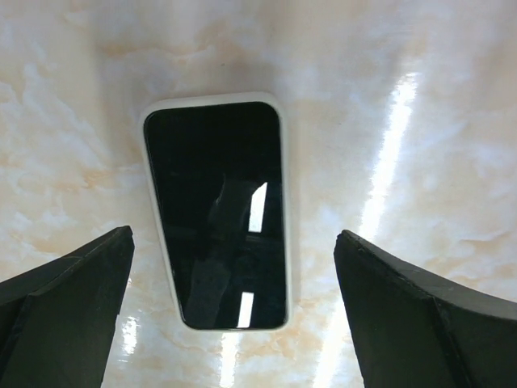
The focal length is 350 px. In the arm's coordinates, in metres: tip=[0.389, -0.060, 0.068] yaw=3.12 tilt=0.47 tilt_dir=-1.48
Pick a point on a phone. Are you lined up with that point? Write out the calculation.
Phone: at (217, 212)
Spot straight below the gripper: (234, 198)
Offset right in the picture ≈ -0.010 m
Offset up in the picture ≈ -0.009 m
Picture right, in the arm's axes = (cos(yaw), sin(yaw)) = (cos(3.12), sin(3.12)) = (-1.000, 0.022)
Picture up, in the arm's axes = (-sin(yaw), cos(yaw)) = (-0.022, -1.000)
Move = offset right * picture right + offset up * picture up = -0.010 * (-1.000, 0.022) + (-0.009) * (-0.022, -1.000) = (0.010, 0.009) m
New position = tip + move = (0.389, -0.060) + (0.010, 0.009) = (0.399, -0.051) m
Distance to move = sqrt(0.010^2 + 0.009^2) = 0.013 m
Lined up (within 0.02 m)? 0.013 < 0.02, so yes
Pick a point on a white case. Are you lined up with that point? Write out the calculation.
White case: at (213, 99)
Spot straight below the gripper: (234, 198)
Offset right in the picture ≈ -0.011 m
Offset up in the picture ≈ 0.051 m
Picture right, in the arm's axes = (cos(yaw), sin(yaw)) = (cos(3.12), sin(3.12)) = (-1.000, 0.022)
Picture up, in the arm's axes = (-sin(yaw), cos(yaw)) = (-0.022, -1.000)
Move = offset right * picture right + offset up * picture up = -0.011 * (-1.000, 0.022) + 0.051 * (-0.022, -1.000) = (0.010, -0.051) m
New position = tip + move = (0.389, -0.060) + (0.010, -0.051) = (0.399, -0.111) m
Distance to move = sqrt(0.010^2 + (-0.051)^2) = 0.052 m
Lined up (within 0.02 m)? 0.052 >= 0.02, so no
